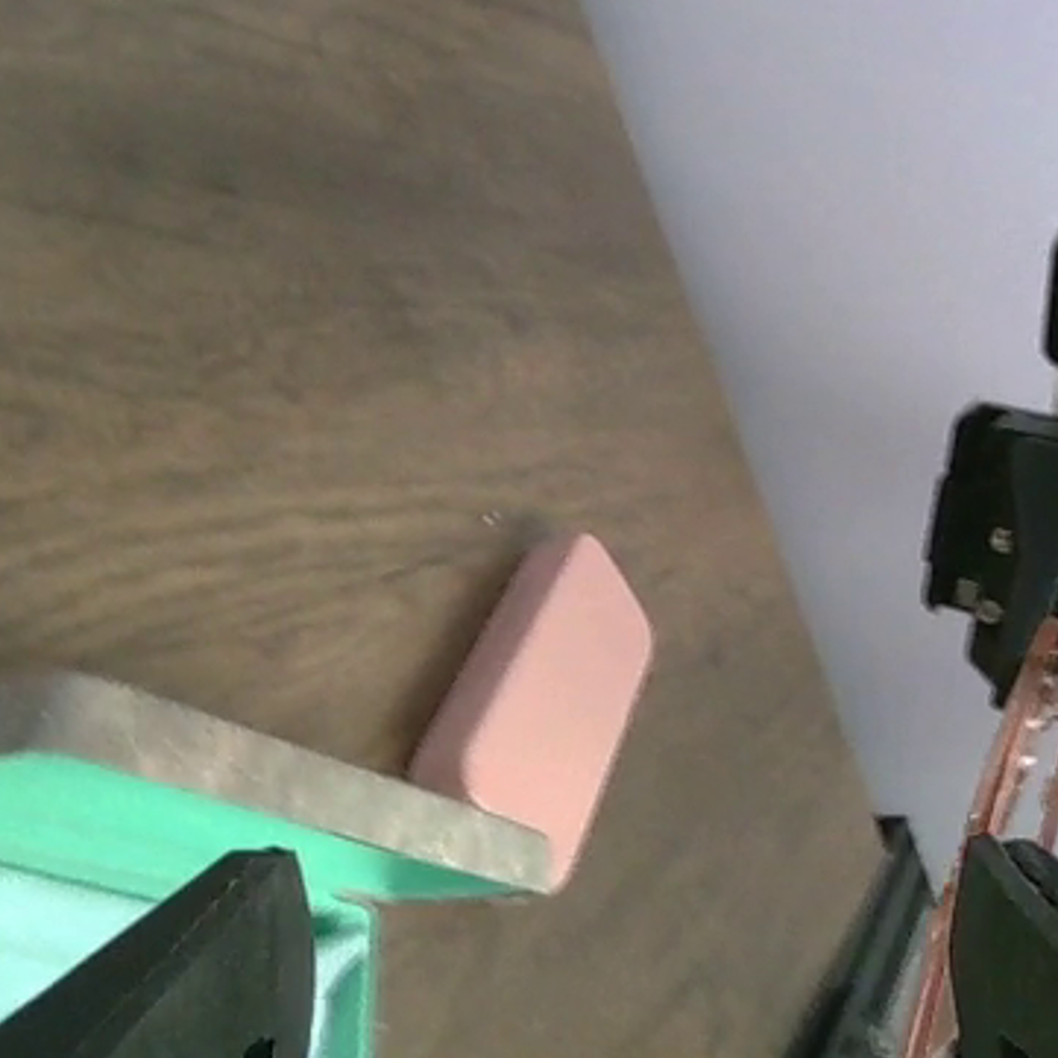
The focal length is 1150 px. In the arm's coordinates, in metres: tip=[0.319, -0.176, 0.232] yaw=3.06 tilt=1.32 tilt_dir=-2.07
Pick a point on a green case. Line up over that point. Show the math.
Green case: at (77, 778)
Going straight down, the gripper lands: left of the image
Offset right in the image ≈ 0.043 m
Offset up in the image ≈ 0.065 m
Image right, in the arm's axes = (cos(yaw), sin(yaw)) = (cos(3.06), sin(3.06)) = (-0.997, 0.082)
Image up, in the arm's axes = (-sin(yaw), cos(yaw)) = (-0.082, -0.997)
Move = offset right × image right + offset up × image up = 0.043 × (-0.997, 0.082) + 0.065 × (-0.082, -0.997) = (-0.048, -0.061) m
New position = tip + move = (0.319, -0.176) + (-0.048, -0.061) = (0.271, -0.237) m
Distance to move = √((-0.048)² + (-0.061)²) = 0.078 m
Lined up before the move (within 0.02 m)? 0.078 ≥ 0.02, so no
